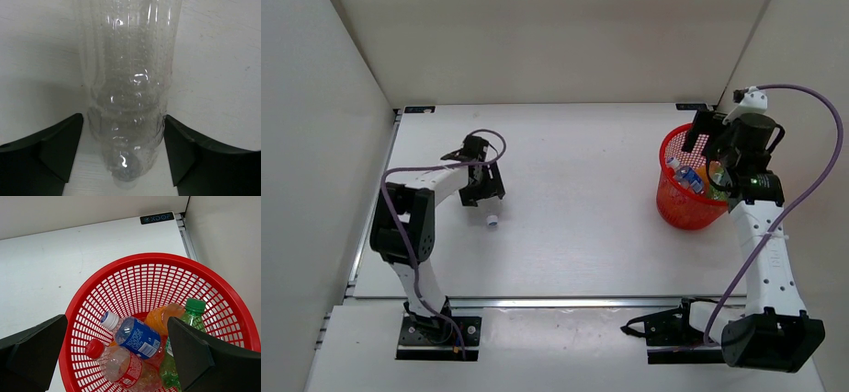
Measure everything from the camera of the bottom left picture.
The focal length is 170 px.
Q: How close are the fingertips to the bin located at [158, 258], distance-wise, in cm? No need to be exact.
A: I'd put it at 15 centimetres.
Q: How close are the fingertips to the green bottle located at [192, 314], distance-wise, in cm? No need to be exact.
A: I'd put it at 15 centimetres.
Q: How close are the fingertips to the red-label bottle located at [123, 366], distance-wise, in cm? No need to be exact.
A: I'd put it at 14 centimetres.
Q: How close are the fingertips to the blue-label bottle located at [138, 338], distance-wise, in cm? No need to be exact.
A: I'd put it at 15 centimetres.
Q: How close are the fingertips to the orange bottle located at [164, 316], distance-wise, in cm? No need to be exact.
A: I'd put it at 19 centimetres.
